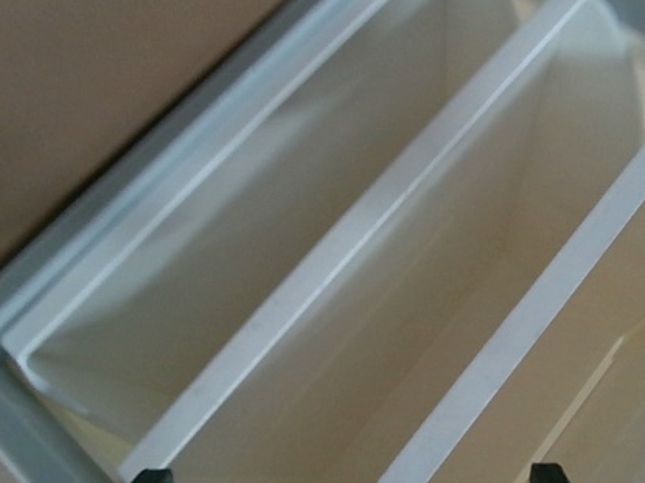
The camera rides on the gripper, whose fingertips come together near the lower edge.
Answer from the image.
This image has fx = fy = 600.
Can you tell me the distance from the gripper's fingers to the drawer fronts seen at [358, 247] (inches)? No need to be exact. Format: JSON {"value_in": 3}
